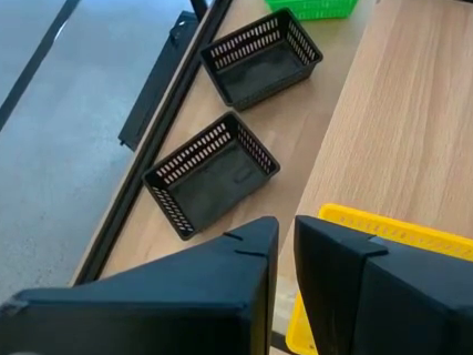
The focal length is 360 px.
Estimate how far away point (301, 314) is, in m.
0.262
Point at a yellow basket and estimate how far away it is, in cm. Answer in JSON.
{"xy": [413, 235], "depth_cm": 26.0}
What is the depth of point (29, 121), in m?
1.629
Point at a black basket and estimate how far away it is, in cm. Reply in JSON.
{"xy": [222, 165], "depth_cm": 53.5}
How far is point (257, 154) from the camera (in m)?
0.507
